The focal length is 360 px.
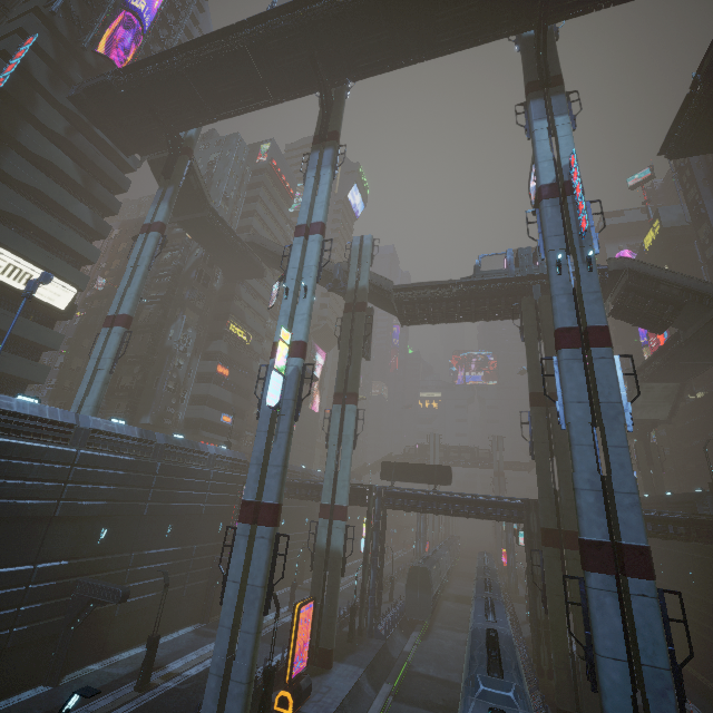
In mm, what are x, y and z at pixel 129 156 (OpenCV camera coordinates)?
(-22914, -20211, 36031)

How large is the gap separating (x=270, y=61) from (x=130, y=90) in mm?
13005

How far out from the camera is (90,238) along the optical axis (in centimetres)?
3497

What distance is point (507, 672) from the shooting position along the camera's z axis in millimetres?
16062

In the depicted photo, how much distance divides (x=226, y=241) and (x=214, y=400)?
20.2m

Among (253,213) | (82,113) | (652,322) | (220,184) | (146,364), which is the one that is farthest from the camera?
(253,213)

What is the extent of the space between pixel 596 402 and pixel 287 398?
591 inches

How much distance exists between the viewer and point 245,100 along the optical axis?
30.3 metres

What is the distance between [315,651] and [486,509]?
1688 centimetres

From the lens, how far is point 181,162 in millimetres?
33156

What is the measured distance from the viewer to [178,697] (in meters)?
19.2

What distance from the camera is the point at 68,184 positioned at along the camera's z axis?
3297 cm

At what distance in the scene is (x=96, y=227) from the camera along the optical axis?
34.2 m

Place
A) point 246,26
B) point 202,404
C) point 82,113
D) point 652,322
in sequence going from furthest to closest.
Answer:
point 202,404 → point 82,113 → point 652,322 → point 246,26

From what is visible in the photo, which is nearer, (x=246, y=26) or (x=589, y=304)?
(x=589, y=304)

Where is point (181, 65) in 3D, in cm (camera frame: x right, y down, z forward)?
(-1387, -2302, 2817)

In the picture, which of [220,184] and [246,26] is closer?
[246,26]

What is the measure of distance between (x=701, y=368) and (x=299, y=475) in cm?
4638

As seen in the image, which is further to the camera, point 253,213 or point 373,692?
point 253,213

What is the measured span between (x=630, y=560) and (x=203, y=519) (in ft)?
98.0

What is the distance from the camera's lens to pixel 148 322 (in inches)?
1751

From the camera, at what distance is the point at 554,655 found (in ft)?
67.2

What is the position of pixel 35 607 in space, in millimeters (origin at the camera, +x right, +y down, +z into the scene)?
(-16989, 13279, 18844)
